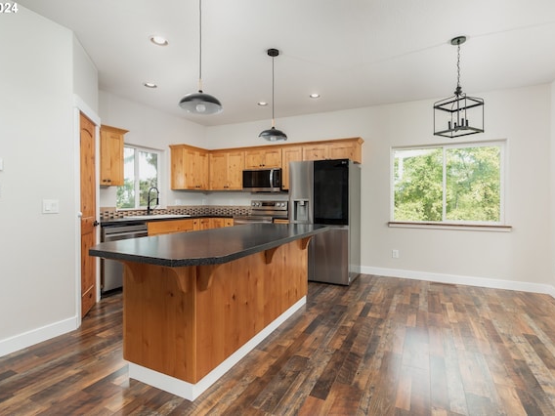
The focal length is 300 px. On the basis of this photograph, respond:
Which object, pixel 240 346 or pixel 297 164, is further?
pixel 297 164

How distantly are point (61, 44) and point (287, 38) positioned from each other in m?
2.09

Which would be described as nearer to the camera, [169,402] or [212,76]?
[169,402]

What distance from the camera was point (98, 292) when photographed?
12.1ft

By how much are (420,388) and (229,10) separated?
10.4 ft

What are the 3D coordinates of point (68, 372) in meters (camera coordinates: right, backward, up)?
(-1.48, -2.16, -1.17)

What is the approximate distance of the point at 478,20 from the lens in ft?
8.29

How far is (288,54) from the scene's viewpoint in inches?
126

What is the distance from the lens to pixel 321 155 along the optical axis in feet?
16.4

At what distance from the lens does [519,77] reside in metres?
3.70

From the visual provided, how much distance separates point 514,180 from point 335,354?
3.68 metres

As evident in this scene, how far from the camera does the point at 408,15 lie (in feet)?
8.16

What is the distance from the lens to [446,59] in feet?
10.6

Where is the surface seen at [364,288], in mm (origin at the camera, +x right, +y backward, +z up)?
(1247, -4194, -1145)

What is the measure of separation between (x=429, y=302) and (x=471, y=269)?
4.18ft

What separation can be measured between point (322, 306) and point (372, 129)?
3034 mm

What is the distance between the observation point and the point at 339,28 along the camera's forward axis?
8.96 feet

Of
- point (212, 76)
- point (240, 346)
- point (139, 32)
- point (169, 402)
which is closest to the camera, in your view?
point (169, 402)

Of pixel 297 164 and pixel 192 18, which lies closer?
pixel 192 18

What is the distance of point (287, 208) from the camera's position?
17.2ft

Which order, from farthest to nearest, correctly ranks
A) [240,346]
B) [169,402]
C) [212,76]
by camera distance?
[212,76], [240,346], [169,402]

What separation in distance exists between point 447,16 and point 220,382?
3.38m

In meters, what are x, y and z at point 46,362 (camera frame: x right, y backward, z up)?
(-1.74, -2.30, -1.17)
